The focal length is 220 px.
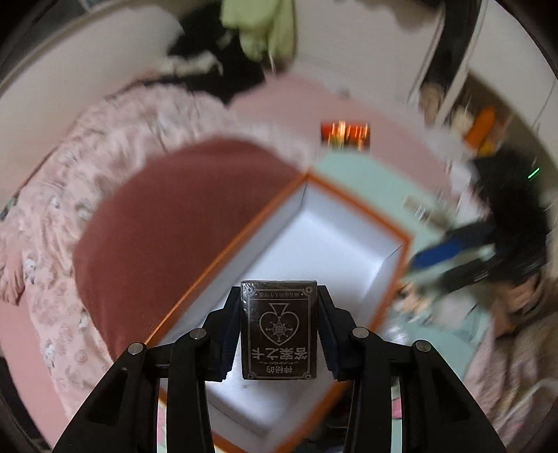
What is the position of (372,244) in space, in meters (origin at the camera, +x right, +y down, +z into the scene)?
(0.101, 0.007, 0.223)

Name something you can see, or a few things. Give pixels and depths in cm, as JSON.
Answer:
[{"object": "orange white-lined container", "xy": [366, 216], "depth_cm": 19.8}]

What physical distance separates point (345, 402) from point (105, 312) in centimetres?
25.2

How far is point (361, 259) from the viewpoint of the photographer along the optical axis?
23.8 centimetres

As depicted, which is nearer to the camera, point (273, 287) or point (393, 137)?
point (273, 287)

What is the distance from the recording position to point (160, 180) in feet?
0.733

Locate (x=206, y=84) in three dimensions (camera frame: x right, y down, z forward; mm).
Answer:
(-305, -642, 694)

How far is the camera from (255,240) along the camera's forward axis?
20.5 cm

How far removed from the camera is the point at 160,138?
0.360 metres

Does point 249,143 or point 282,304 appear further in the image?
point 249,143

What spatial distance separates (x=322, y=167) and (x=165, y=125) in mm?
344

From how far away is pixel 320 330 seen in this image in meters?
0.093

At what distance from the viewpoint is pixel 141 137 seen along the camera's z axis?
0.332 meters

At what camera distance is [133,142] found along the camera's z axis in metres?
0.327

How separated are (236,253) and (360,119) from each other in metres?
0.737

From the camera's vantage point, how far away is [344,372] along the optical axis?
6.0 cm

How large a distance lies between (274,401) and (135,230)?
8.82 inches
